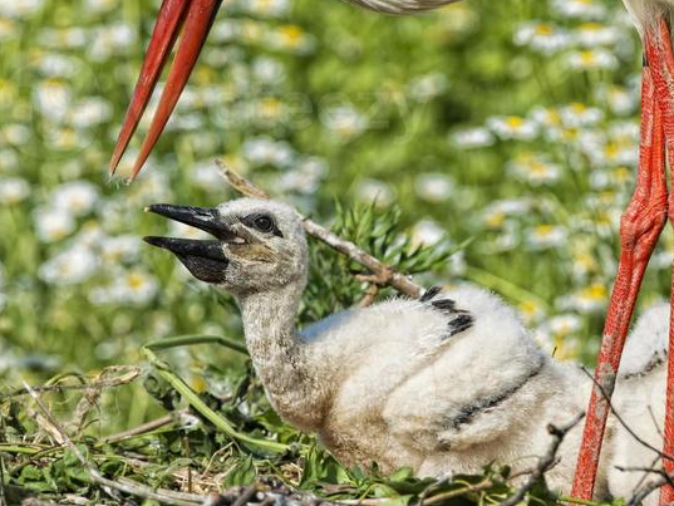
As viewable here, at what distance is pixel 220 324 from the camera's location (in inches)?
488

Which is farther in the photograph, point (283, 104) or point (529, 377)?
point (283, 104)

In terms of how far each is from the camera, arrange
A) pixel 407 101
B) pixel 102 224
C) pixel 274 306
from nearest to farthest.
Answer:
pixel 274 306
pixel 102 224
pixel 407 101

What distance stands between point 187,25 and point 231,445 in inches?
55.1

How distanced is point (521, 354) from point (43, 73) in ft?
18.2

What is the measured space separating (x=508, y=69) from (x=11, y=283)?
3.48 m

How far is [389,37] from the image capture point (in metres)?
16.3

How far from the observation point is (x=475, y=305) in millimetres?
9274

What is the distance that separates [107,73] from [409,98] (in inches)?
53.2

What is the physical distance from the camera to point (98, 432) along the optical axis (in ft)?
32.2

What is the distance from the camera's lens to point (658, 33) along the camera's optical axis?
972 cm

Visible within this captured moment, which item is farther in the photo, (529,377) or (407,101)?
(407,101)

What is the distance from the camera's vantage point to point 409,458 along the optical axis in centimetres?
908

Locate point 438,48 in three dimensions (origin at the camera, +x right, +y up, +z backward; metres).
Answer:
(0.38, 0.77, -16.34)

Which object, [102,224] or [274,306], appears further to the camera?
[102,224]

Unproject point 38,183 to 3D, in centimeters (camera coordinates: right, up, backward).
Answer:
(-95, 22, -1380)

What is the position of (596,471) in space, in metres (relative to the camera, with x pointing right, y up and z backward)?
(0.55, -0.46, -9.09)

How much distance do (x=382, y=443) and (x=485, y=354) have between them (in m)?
0.30

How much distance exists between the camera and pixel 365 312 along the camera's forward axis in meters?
9.34

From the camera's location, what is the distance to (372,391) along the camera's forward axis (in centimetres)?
903

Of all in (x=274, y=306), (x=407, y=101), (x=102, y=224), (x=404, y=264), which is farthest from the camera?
(x=407, y=101)

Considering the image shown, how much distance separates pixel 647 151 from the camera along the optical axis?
33.2 feet

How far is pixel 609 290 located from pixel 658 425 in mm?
2765
